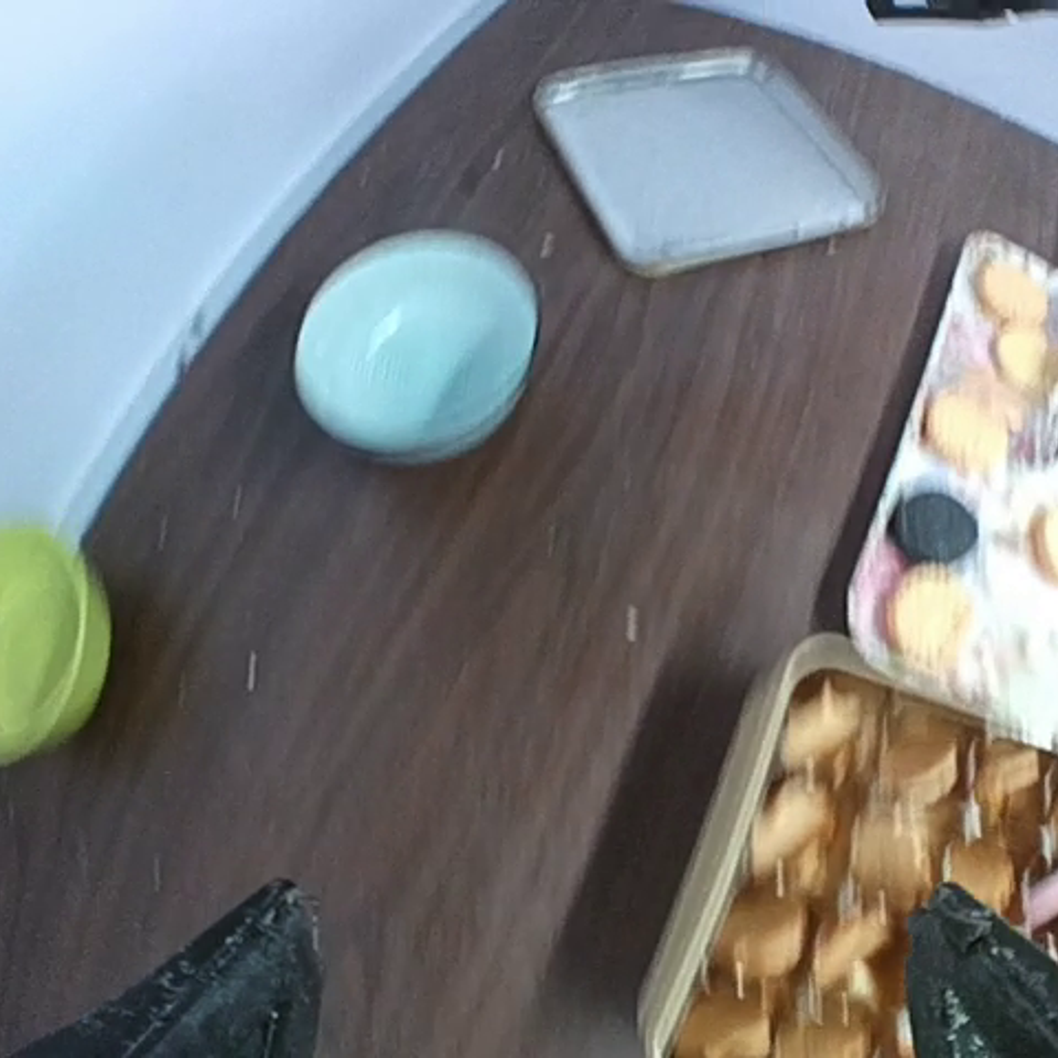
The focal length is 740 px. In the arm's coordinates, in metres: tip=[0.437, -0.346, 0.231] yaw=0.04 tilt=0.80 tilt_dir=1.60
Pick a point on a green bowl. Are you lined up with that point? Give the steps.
Green bowl: pixel (20, 618)
Where the gripper would land if lowered vertically: (603, 865)
Gap right in the image ≈ -0.303 m
Gap up in the image ≈ 0.091 m
Image right, in the arm's axes = (cos(yaw), sin(yaw)) = (cos(0.04), sin(0.04)) = (0.999, 0.040)
Image up, in the arm's axes = (-sin(yaw), cos(yaw)) = (-0.040, 0.999)
Move = gap right × image right + gap up × image up = -0.303 × (0.999, 0.040) + 0.091 × (-0.040, 0.999) = (-0.306, 0.079) m
Target = tip + move = (0.437, -0.346) + (-0.306, 0.079) = (0.131, -0.267) m
Length of the move = √((-0.306)² + 0.079²) = 0.316 m
Lined up (within 0.02 m)? 0.316 ≥ 0.02, so no
